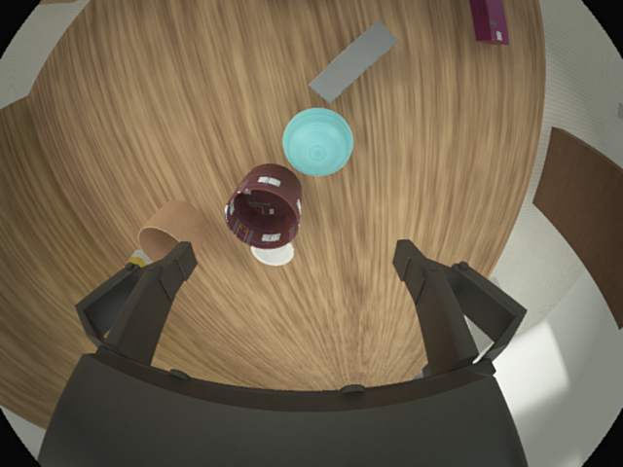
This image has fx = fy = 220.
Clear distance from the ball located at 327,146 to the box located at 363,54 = 0.2 inches
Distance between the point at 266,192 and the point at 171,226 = 4.2 inches
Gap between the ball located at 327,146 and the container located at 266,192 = 0.7 inches
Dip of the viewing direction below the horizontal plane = 50°
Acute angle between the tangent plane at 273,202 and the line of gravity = 90°
